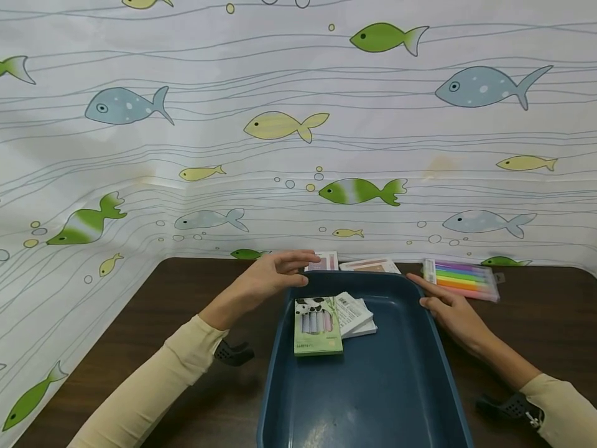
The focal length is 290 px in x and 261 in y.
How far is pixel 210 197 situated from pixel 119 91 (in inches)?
9.74

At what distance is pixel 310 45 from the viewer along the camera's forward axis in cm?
41.6

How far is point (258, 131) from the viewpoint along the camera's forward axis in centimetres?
51.0

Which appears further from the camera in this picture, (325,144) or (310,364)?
(325,144)

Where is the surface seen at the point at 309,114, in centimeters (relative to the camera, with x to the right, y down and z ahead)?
(1.9, -21.1, 50.0)

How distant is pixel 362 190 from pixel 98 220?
53.0cm

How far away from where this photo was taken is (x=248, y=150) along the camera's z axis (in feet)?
1.759

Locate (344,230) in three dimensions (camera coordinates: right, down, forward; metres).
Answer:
(0.108, 0.017, 0.666)

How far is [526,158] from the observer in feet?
1.663

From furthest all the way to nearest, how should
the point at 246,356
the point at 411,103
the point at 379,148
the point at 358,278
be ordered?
the point at 358,278 > the point at 379,148 > the point at 411,103 > the point at 246,356

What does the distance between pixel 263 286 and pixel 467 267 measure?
0.497 metres

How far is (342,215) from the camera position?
25.15 inches

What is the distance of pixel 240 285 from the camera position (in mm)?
427

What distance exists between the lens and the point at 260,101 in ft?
1.545

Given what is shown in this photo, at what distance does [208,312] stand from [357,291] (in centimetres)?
30.4

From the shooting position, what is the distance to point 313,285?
607 mm

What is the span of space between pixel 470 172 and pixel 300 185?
0.325m

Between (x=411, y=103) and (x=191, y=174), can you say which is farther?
(x=191, y=174)

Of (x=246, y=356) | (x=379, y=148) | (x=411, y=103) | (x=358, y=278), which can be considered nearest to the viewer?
(x=246, y=356)

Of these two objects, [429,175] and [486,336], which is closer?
[486,336]

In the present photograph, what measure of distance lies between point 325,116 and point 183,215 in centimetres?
37.9

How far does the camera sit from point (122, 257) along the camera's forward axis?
63.6 centimetres

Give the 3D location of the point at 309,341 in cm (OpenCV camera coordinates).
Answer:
(1.9, 21.5, 47.5)
